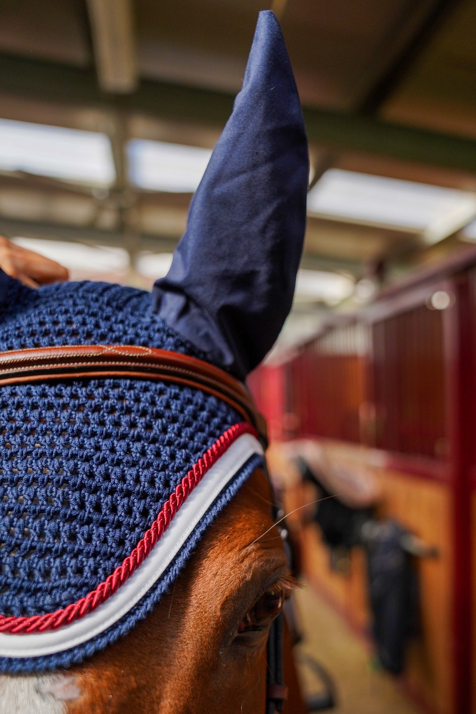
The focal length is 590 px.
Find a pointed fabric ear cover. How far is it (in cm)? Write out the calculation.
Location: (245, 219)
Edge pixels: (216, 362), (276, 19)
Span in pixels = sqrt((276 - 216)^2 + (362 - 19)^2) = 348 px
Real span: about 19.0 cm
Depth = focal length * real span / span in pixels = 590 * 19.0 / 348 = 32.2 cm
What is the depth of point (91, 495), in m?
0.274
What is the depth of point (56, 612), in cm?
26.1
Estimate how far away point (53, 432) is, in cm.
28.3
